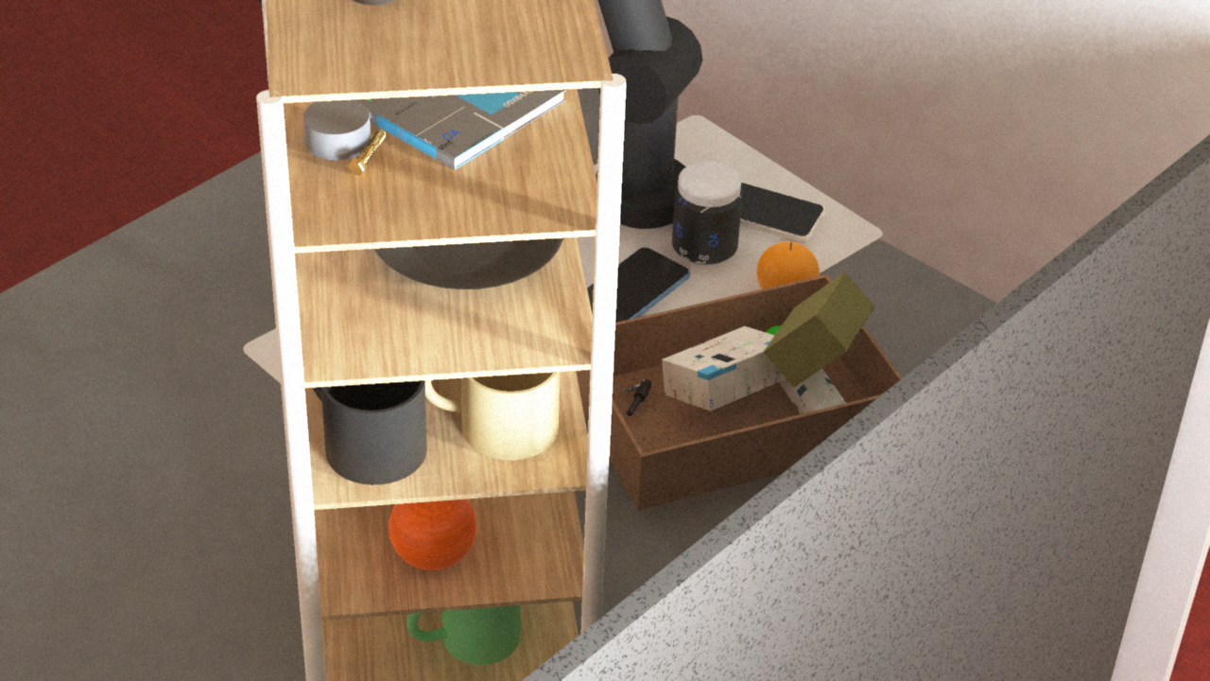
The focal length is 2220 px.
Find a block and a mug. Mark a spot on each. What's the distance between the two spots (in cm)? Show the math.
Block: pixel (820, 329), depth ≈ 224.8 cm
Mug: pixel (374, 433), depth ≈ 183.1 cm
Offset across the image ≈ 41.7 cm
Depth offset = 224.8 - 183.1 = 41.7 cm
Straight-line distance = sqrt(offset across the image^2 + depth offset^2) = sqrt(41.7^2 + 41.7^2) = 59.0 cm
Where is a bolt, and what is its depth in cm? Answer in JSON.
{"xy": [366, 153], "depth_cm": 174.8}
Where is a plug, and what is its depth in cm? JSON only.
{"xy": [640, 395], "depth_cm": 235.6}
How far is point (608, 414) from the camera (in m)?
1.82
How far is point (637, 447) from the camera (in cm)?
221.0
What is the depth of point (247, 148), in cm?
408.5
